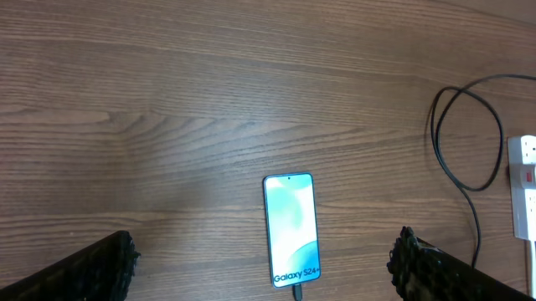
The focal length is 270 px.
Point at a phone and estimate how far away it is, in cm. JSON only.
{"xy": [289, 191], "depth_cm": 39.5}
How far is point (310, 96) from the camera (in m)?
0.425
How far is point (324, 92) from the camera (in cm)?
43.3
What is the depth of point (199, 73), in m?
0.374
